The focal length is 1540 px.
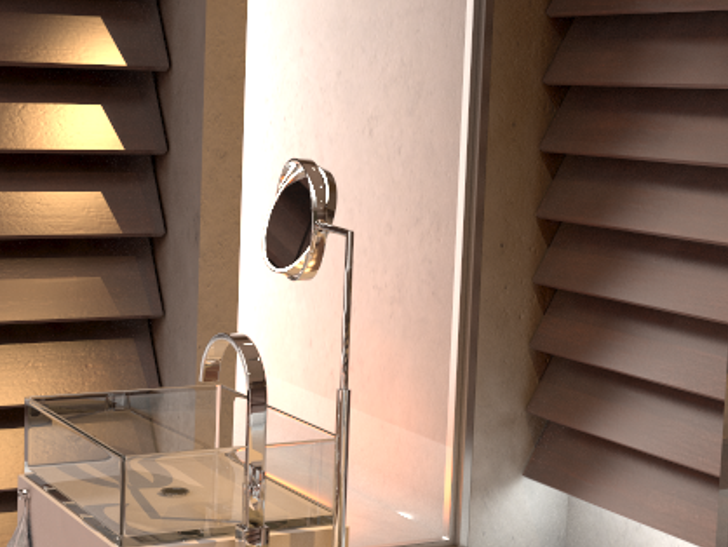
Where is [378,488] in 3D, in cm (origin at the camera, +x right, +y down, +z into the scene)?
(4, 60, 435)

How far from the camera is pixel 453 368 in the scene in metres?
4.42

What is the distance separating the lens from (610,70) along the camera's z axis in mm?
4185

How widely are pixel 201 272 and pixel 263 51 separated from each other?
0.84 meters

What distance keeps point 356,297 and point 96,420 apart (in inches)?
73.1

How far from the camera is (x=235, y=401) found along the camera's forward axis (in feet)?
8.13

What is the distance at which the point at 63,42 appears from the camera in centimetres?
337

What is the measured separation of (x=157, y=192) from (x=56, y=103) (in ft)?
1.07

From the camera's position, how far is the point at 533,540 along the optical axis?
461cm

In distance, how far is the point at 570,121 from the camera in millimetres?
4380

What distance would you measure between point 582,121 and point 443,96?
0.39m

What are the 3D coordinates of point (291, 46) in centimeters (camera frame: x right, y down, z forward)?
(-19, -60, 403)

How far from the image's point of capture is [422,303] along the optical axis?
14.2 ft

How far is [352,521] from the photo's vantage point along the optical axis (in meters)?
4.31

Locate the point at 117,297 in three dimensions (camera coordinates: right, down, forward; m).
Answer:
(-0.56, 0.05, 3.51)

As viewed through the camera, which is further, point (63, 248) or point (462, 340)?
point (462, 340)

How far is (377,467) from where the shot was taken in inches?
171

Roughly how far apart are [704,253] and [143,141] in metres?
1.47

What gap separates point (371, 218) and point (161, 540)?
2240 mm
